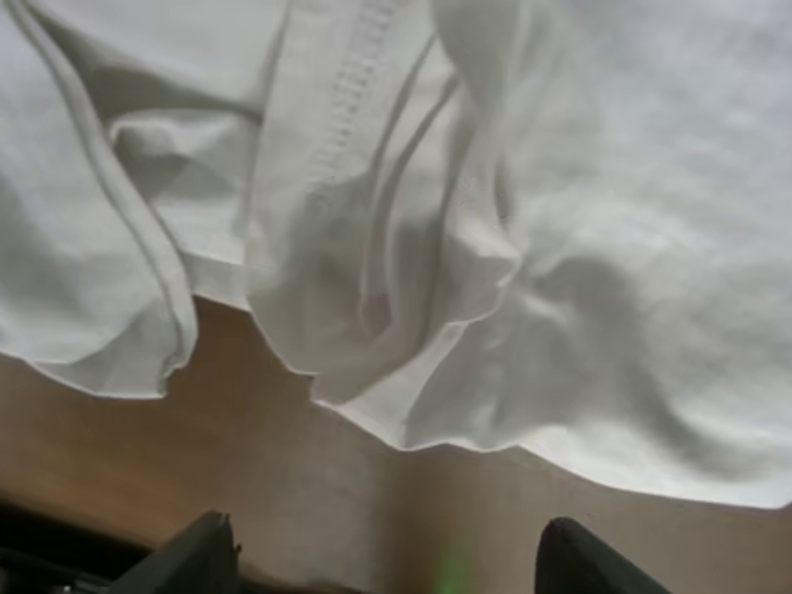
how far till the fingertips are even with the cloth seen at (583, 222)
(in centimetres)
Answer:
roughly 7.0 cm
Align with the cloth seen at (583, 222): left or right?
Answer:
right
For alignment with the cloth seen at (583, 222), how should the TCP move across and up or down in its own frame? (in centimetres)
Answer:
4.8 cm to the right / 3.5 cm up
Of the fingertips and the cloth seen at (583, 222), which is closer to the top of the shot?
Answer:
the cloth seen at (583, 222)
